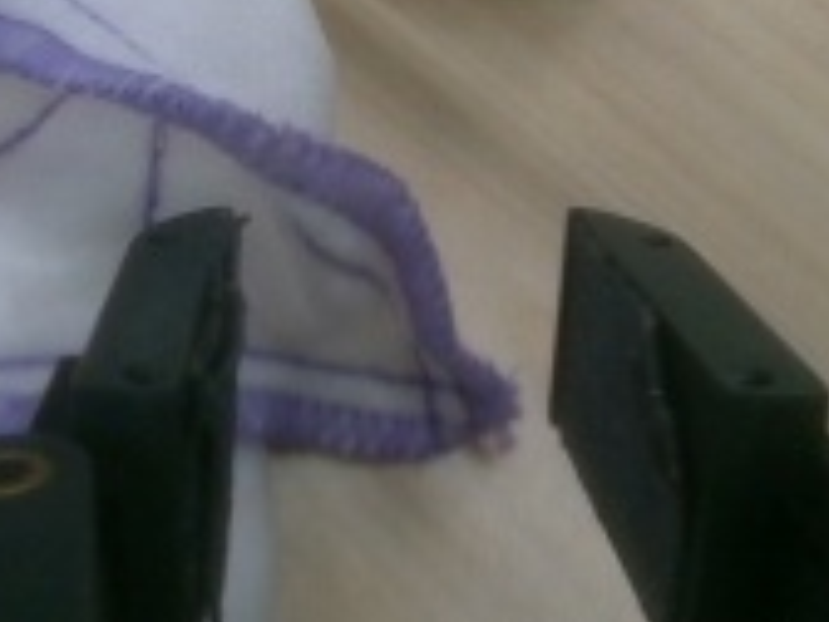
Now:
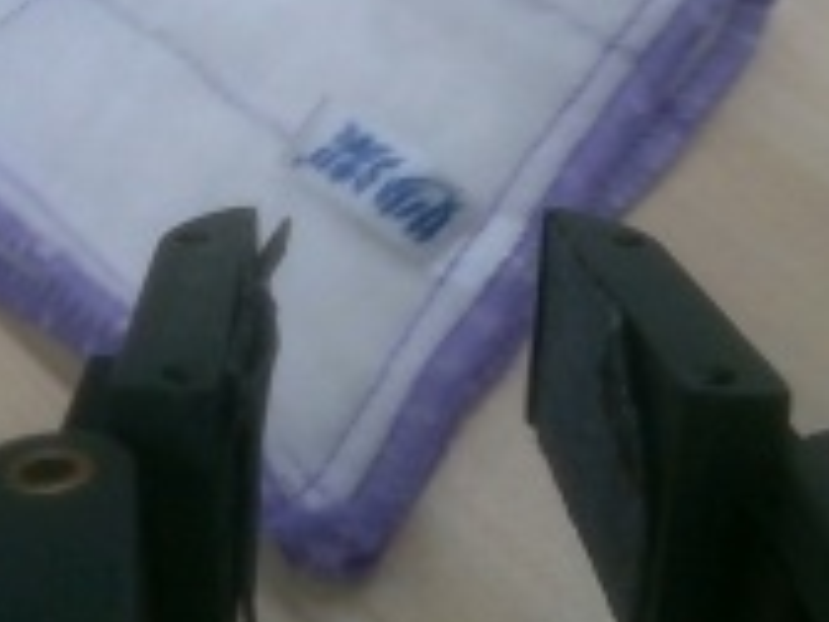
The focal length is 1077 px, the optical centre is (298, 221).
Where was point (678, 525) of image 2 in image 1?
on the gripper
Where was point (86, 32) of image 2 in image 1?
out of view
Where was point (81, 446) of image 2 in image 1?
on the gripper
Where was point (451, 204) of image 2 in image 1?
out of view
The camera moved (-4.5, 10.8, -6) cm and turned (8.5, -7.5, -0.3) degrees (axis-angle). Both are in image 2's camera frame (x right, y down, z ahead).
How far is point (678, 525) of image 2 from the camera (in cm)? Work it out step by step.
Same point in image 1: it moves with the camera, so can't triangulate
Depth by eye ≈ 7.4 cm
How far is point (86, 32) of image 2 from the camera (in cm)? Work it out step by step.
Same point in image 1: out of view, so can't triangulate
Depth by eye ≈ 18.2 cm
